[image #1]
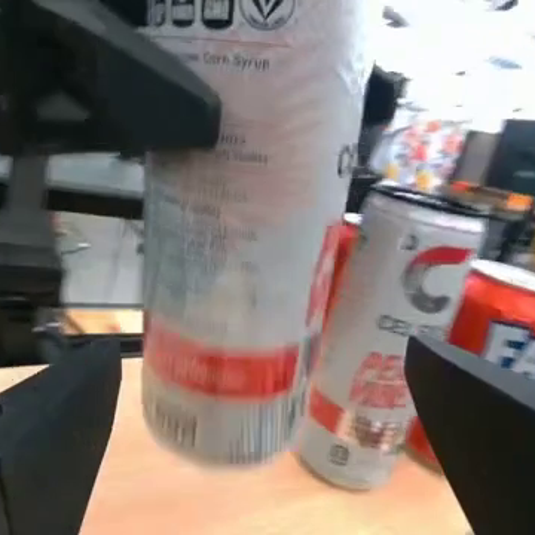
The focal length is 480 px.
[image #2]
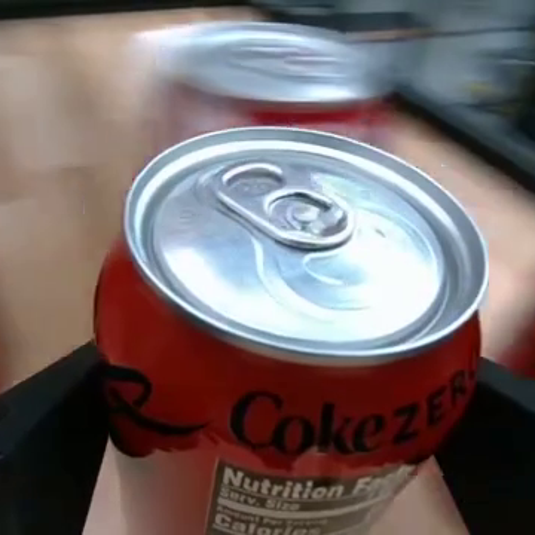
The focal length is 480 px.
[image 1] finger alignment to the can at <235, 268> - Left: 0.3 inches, up: 0.4 inches.
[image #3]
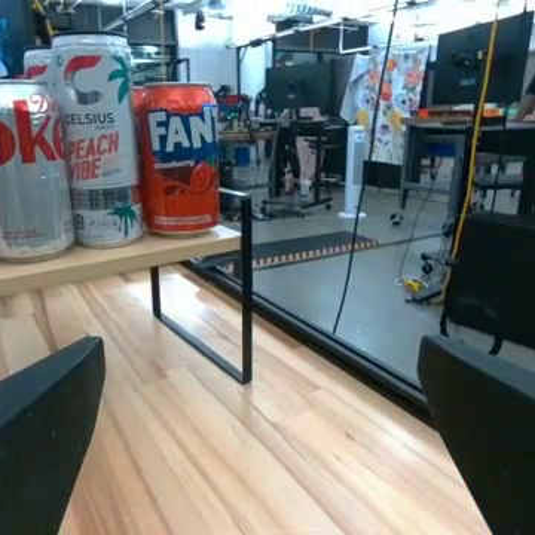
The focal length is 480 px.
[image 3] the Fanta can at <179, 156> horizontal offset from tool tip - Left: 1.8 inches.
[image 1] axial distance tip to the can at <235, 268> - 1.0 inches.
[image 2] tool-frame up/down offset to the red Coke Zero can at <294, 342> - Up: 1.0 inches.
